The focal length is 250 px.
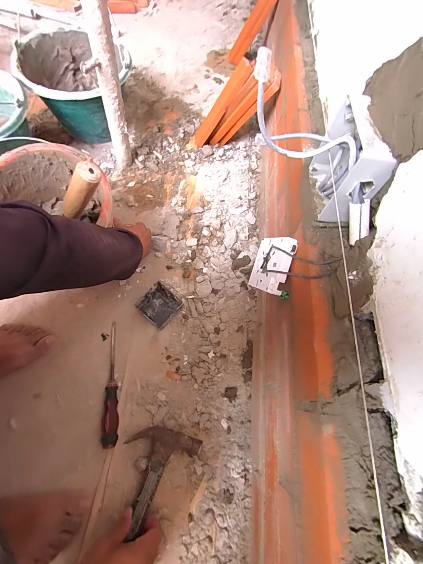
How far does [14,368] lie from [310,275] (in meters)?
0.549

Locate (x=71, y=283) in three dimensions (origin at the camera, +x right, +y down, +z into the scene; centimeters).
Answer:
(-19.4, 0.2, 34.1)

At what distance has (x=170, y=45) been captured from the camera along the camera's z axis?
1.053m

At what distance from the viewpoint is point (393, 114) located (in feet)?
0.774

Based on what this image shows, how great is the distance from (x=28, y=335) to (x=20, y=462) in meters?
0.219

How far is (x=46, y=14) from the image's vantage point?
1090mm

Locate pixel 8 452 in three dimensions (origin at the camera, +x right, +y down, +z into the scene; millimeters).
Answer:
(-358, 301, 433)

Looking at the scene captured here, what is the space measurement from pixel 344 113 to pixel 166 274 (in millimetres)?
442

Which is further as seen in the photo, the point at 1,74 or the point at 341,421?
the point at 1,74

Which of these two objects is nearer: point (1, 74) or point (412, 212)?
point (412, 212)

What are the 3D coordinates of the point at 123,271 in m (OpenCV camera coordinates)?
(-0.147, -0.017, 0.409)

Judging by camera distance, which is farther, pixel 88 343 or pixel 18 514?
pixel 88 343

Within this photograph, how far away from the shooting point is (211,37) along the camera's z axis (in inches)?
44.47

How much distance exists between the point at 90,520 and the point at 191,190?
0.729 meters

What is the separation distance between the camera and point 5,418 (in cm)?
45.3

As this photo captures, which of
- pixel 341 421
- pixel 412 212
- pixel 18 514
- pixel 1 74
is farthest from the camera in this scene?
pixel 1 74

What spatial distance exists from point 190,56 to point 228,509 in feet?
4.817

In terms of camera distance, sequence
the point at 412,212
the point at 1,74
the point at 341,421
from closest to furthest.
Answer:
1. the point at 412,212
2. the point at 341,421
3. the point at 1,74

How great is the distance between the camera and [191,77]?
0.962 m

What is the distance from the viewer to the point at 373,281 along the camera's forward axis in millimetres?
251

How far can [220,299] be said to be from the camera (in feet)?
1.864

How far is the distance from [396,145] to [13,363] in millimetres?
655

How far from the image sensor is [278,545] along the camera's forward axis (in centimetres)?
30.4
